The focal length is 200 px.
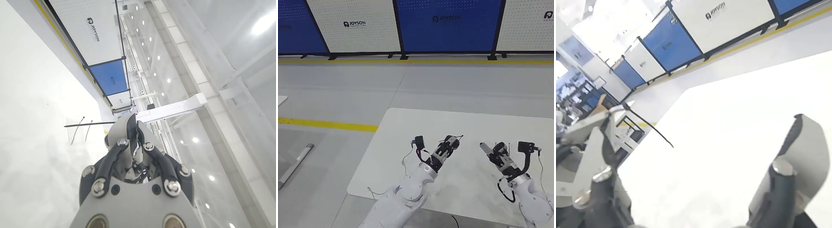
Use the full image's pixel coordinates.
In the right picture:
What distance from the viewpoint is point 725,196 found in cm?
28.2

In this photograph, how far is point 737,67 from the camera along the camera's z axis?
7.058ft

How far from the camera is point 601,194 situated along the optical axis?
0.072 m

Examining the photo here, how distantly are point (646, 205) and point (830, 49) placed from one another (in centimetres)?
164.3

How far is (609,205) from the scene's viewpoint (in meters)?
0.069

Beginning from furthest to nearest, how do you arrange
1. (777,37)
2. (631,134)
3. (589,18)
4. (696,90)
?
(589,18) > (631,134) > (777,37) > (696,90)

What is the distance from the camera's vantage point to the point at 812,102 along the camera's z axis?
0.309 metres

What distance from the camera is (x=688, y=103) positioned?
652 millimetres

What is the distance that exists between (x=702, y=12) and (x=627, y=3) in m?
4.163

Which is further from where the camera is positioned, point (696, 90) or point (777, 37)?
point (777, 37)

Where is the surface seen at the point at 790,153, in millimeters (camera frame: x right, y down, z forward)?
(47, 19, 86)

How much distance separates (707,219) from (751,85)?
33.1 centimetres

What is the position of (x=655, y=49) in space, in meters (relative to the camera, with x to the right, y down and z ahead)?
(-0.751, -1.326, 3.810)

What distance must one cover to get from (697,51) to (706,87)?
9.054 ft

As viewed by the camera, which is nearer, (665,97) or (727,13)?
(727,13)

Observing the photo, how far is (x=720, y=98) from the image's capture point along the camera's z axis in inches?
20.80

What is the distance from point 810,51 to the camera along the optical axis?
151.1 centimetres

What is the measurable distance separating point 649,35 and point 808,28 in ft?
9.103

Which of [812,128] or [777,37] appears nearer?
[812,128]

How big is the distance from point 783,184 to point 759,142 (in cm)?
25.8

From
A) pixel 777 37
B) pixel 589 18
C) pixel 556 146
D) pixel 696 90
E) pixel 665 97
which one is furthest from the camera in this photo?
pixel 589 18

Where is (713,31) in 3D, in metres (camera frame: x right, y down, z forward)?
(0.311, -1.235, 2.789)

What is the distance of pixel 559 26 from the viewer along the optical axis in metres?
3.789
